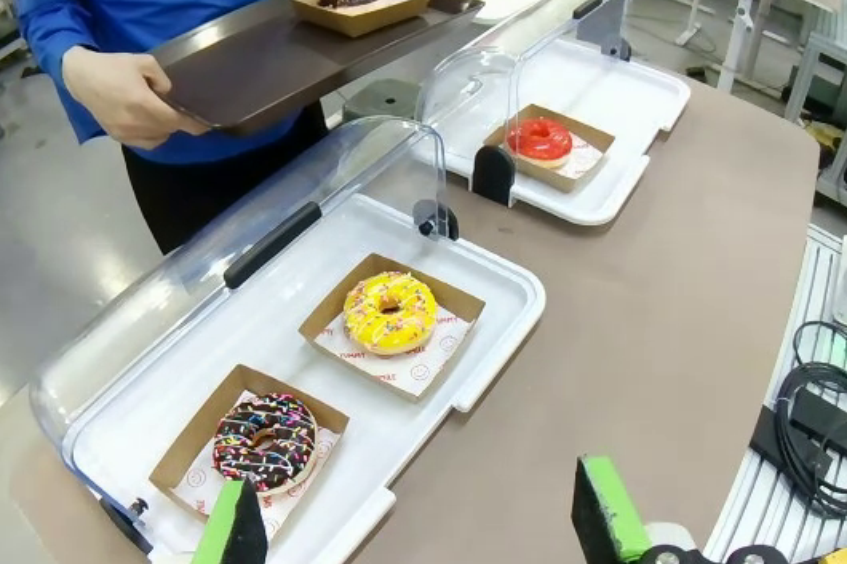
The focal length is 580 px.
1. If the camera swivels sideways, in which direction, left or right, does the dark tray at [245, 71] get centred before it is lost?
Left
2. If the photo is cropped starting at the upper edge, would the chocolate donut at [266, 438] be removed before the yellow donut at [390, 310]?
No
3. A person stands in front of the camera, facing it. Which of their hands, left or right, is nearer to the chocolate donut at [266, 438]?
Right
